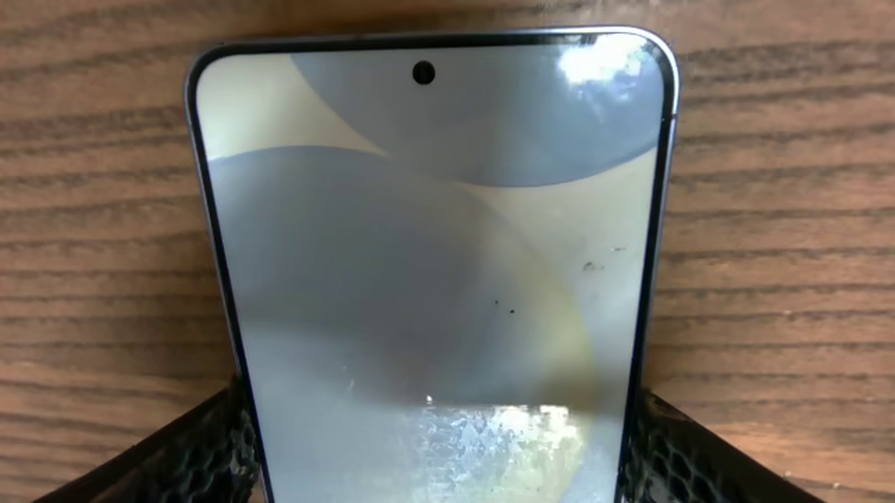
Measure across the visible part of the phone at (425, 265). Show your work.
Actual size ≈ 7.4 cm
Edge pixels: (217, 267), (655, 263)
Size in pixels = sqrt((655 - 217)^2 + (267 - 263)^2) = 438 px
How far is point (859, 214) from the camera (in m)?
0.082
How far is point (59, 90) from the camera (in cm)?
7.8
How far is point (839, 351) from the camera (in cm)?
9.1
